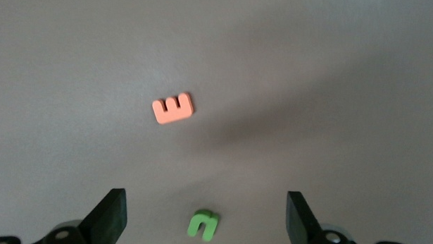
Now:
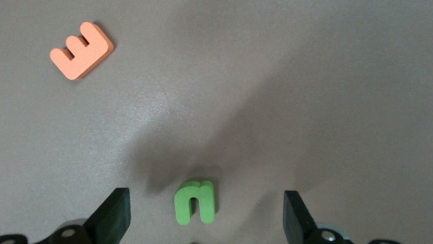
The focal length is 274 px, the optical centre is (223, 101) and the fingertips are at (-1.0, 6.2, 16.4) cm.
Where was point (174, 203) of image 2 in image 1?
[190, 222]
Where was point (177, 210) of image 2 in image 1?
[190, 226]
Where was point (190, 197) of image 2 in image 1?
[201, 222]
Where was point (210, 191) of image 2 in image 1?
[215, 222]
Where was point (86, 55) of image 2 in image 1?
[175, 112]
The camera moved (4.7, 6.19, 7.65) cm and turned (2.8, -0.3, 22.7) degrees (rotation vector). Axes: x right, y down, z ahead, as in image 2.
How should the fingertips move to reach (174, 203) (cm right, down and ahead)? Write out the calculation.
Match in image 1: (190, 222)
Lens distortion: small
Without the rotation = (190, 222) rotated by (-2.8, 0.3, -22.7) degrees = (244, 241)
Shift in x = 244 - 174 = 70 px
Pixels from centre = 244 - 223 = 21 px
Depth = (focal length * move right - pixels from centre * move ahead) / shift = (274 * 4.7 - 21 * 7.65) / 70 = (1287.8 - 160.65) / 70 = 1127.15 / 70 = 16.1 cm
Right of the camera = (x - centre x) * depth / focal length = (174 - 223) * 16.1 / 274 = -2.9 cm
Down from the camera = (y - centre y) * depth / focal length = (203 - 101) * 16.1 / 274 = 6.0 cm
From the fingertips = (right, down, depth) - fingertips = (-2.9, 6.0, 16.1) - (-1.0, 6.2, 16.4) = (-1.9, -0.2, -0.3) cm
Is that point where the fingertips would close? yes
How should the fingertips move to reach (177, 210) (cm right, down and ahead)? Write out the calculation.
Match in image 1: (190, 226)
Lens distortion: small
Without the rotation = (190, 226) rotated by (-2.8, 0.3, -22.7) degrees = (245, 245)
Shift in x = 245 - 177 = 68 px
Pixels from centre = 245 - 223 = 22 px
Depth = (focal length * move right - pixels from centre * move ahead) / shift = (274 * 4.7 - 22 * 7.65) / 68 = (1287.8 - 168.3) / 68 = 1119.5 / 68 = 16.5 cm
Right of the camera = (x - centre x) * depth / focal length = (177 - 223) * 16.5 / 274 = -2.8 cm
Down from the camera = (y - centre y) * depth / focal length = (210 - 101) * 16.5 / 274 = 6.6 cm
From the fingertips = (right, down, depth) - fingertips = (-2.8, 6.6, 16.5) - (-1.0, 6.2, 16.4) = (-1.8, 0.4, 0.1) cm
Is that point where the fingertips would close? yes
